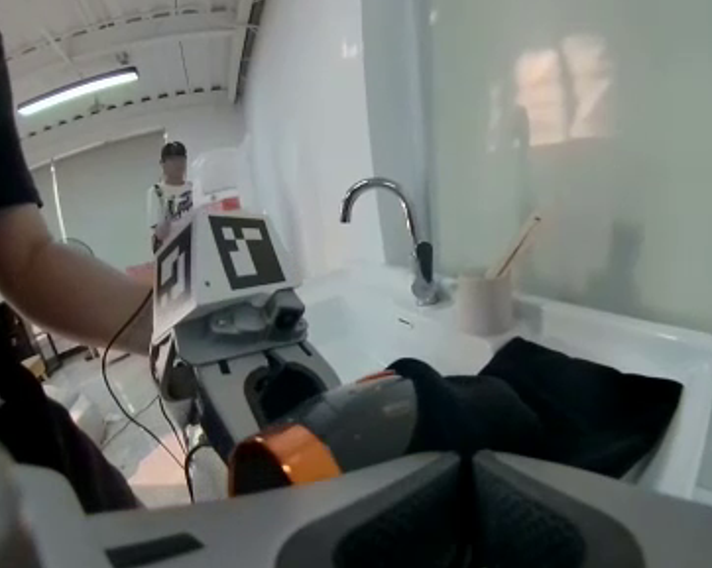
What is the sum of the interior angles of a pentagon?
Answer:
The interior angles of a pentagon add up to 540 degrees.
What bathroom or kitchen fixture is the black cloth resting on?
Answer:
A white sink
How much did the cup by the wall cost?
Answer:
I can't tell from the photo how much the cup cost.
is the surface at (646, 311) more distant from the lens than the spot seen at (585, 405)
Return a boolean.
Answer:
true
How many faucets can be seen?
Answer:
There is one faucet.
